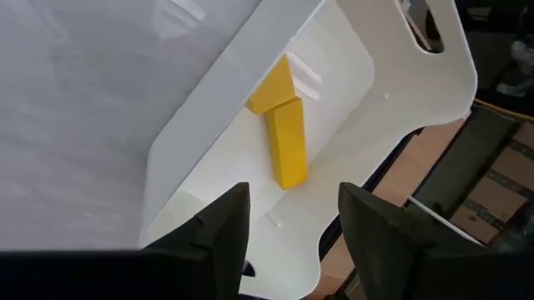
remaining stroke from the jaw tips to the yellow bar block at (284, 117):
3.9 in
